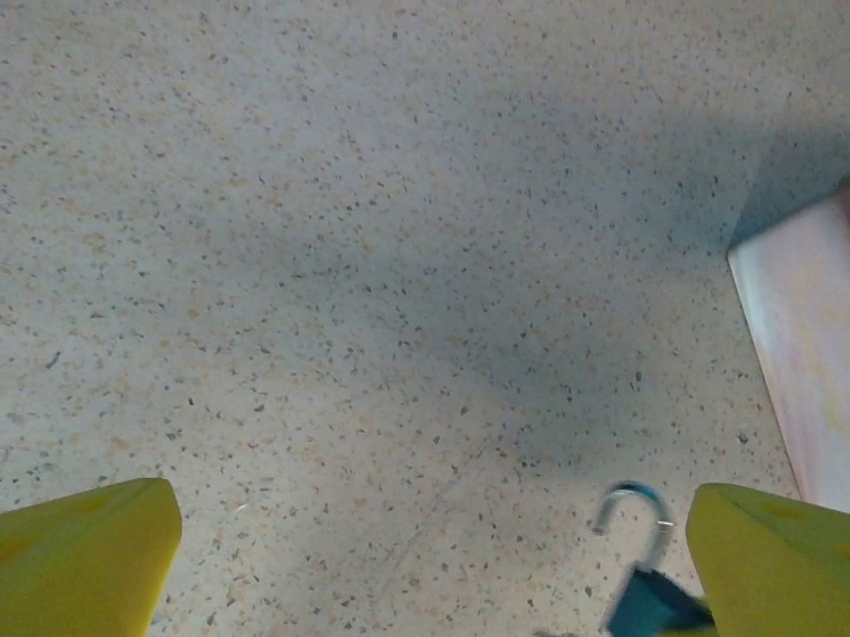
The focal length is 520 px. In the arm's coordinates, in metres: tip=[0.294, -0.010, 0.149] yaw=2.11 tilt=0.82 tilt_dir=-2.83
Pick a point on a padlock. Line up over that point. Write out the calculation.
Padlock: pixel (651, 607)
Spot straight below the gripper: (359, 495)
Gap right in the picture ≈ 0.076 m
Gap up in the picture ≈ -0.029 m
Picture right, in the arm's axes = (cos(yaw), sin(yaw)) = (cos(2.11), sin(2.11)) = (-0.513, 0.858)
Picture up, in the arm's axes = (-sin(yaw), cos(yaw)) = (-0.858, -0.513)
Move = gap right × picture right + gap up × picture up = 0.076 × (-0.513, 0.858) + (-0.029) × (-0.858, -0.513) = (-0.014, 0.080) m
Goal = tip + move = (0.294, -0.010) + (-0.014, 0.080) = (0.280, 0.070) m
Distance to move = √((-0.014)² + 0.080²) = 0.081 m
Lined up before the move (within 0.02 m)? 0.081 ≥ 0.02, so no
